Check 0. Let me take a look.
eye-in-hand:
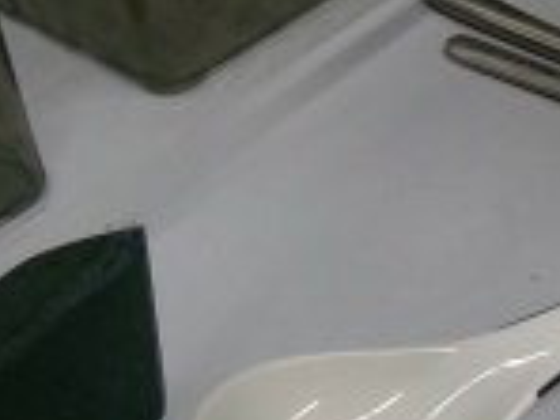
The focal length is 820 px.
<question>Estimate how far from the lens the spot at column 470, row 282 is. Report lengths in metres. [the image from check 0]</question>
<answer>0.200 m</answer>
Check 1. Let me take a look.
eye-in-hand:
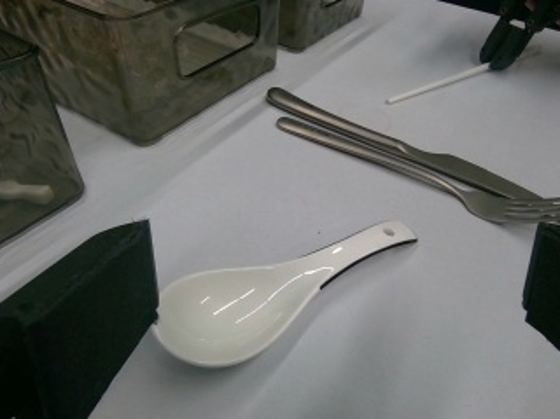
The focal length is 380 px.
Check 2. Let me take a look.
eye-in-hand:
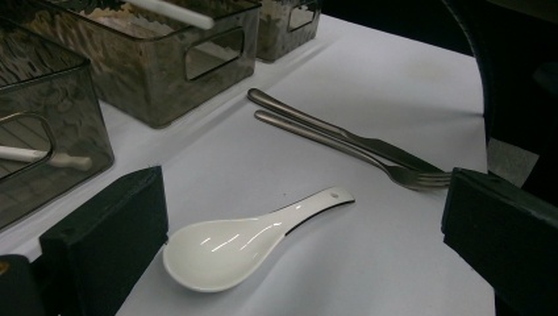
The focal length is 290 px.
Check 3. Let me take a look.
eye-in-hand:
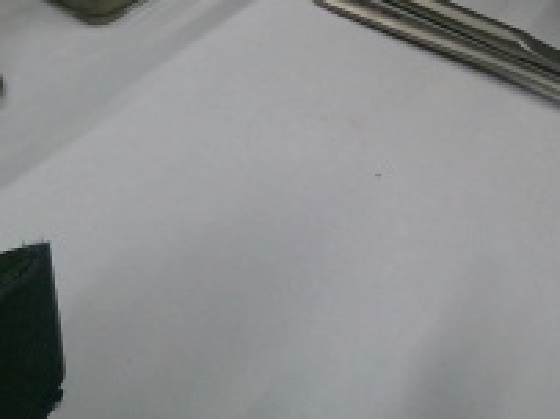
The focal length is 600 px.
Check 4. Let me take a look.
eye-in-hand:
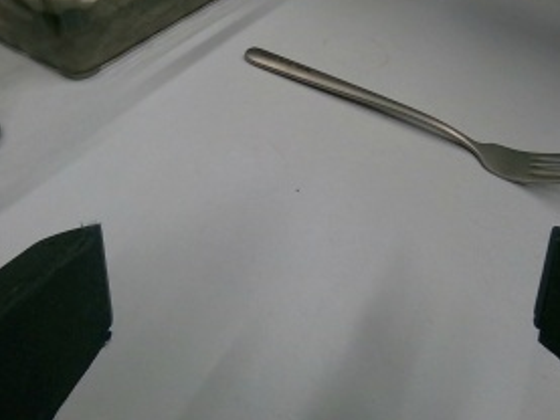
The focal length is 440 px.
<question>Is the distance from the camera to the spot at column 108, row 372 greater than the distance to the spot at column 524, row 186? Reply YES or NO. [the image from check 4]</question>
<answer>NO</answer>
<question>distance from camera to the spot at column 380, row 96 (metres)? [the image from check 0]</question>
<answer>0.254 m</answer>
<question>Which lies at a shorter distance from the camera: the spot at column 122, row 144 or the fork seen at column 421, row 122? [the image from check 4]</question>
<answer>The spot at column 122, row 144</answer>
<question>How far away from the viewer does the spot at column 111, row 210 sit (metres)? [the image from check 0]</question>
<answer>0.227 m</answer>
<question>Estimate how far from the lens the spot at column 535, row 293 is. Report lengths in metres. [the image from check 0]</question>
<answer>0.196 m</answer>
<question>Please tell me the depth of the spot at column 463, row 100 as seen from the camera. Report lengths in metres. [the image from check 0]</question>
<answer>0.251 m</answer>
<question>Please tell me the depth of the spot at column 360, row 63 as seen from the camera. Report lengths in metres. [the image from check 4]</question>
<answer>0.255 m</answer>
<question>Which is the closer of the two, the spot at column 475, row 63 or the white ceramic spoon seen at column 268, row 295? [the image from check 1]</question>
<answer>The white ceramic spoon seen at column 268, row 295</answer>
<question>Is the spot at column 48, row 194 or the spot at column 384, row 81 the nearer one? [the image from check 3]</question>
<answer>The spot at column 48, row 194</answer>
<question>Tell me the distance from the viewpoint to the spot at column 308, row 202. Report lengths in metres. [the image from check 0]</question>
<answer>0.223 m</answer>
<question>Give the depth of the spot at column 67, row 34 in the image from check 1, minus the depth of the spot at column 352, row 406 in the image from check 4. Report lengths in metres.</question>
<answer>0.078 m</answer>
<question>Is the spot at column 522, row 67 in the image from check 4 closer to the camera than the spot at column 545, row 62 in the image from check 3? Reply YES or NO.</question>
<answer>NO</answer>
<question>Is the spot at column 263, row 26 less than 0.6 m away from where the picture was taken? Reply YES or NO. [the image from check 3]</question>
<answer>YES</answer>
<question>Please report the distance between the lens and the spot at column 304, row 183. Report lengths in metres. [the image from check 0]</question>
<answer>0.229 m</answer>
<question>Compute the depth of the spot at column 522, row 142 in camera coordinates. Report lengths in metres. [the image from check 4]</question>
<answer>0.228 m</answer>
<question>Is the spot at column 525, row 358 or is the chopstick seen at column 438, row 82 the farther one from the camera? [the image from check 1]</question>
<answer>The chopstick seen at column 438, row 82</answer>
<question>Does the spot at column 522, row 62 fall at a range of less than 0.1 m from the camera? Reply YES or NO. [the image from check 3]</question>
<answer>NO</answer>
